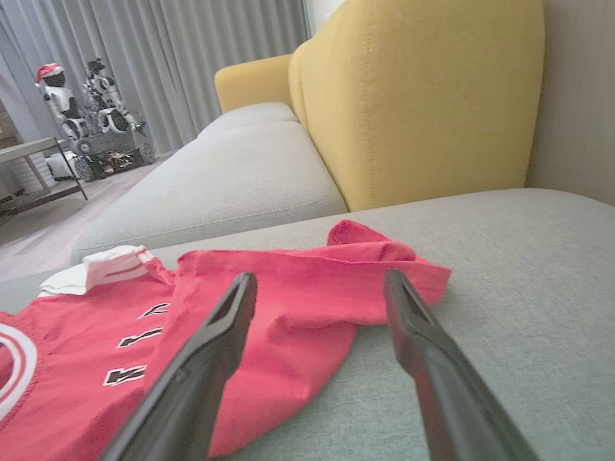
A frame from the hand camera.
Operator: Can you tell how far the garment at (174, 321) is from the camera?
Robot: 0.214 m
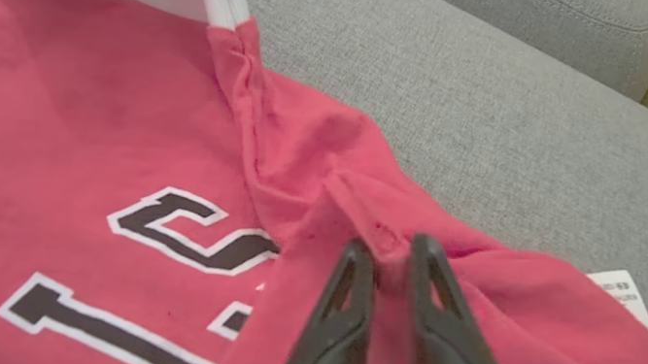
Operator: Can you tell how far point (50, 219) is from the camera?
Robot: 0.129 m
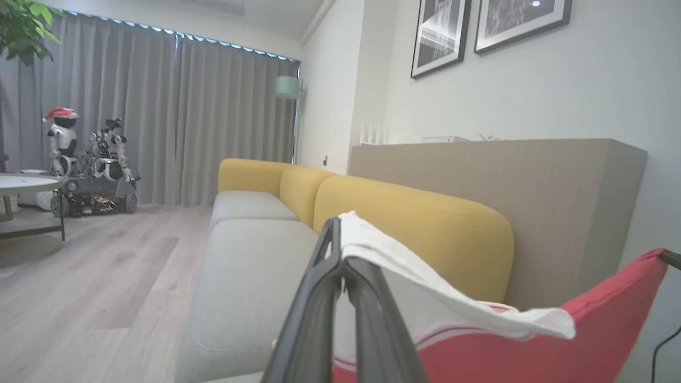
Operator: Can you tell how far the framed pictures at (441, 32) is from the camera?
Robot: 1.459 m
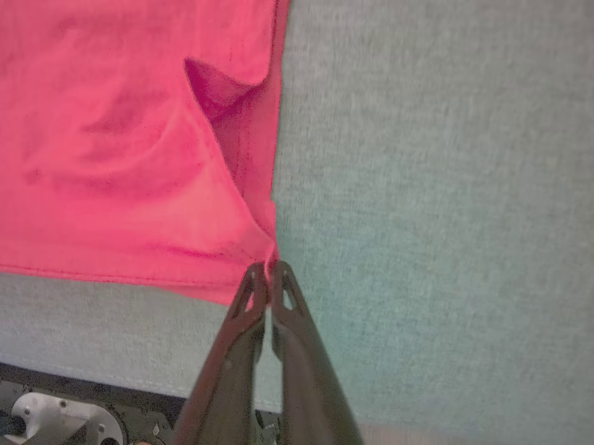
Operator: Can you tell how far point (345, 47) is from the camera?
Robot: 0.142 m
